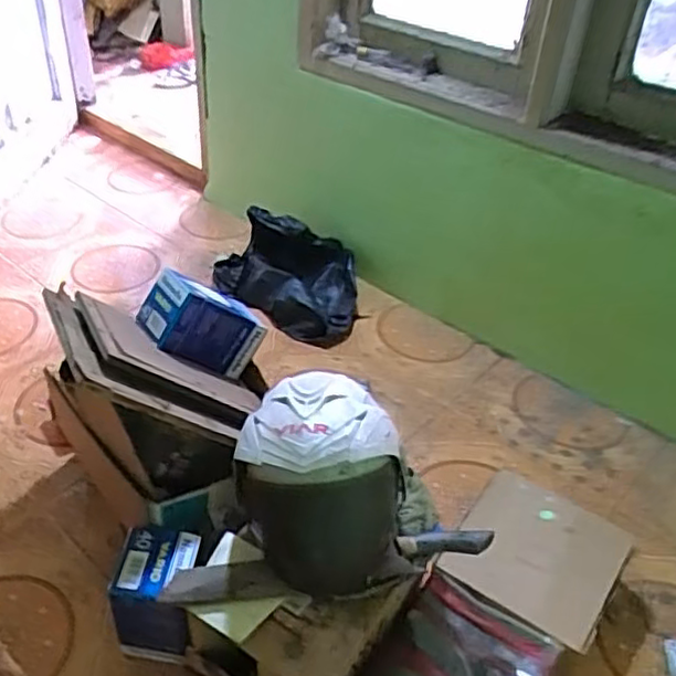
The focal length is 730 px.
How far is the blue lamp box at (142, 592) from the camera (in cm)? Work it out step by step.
Endpoints: (159, 527), (143, 659)
True size: about 21.5 cm
Size in the image = sqrt((159 - 143)^2 + (659 - 527)^2) = 133 px
Distance from the camera = focal length * true size / size in the image = 730 * 21.5 / 133 = 118.0 cm
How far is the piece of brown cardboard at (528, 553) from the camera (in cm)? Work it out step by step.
Endpoints: (468, 511), (609, 598)
True size: about 28.0 cm
Size in the image = sqrt((609 - 468)^2 + (598 - 511)^2) = 166 px
Distance from the camera = focal length * true size / size in the image = 730 * 28.0 / 166 = 123.1 cm
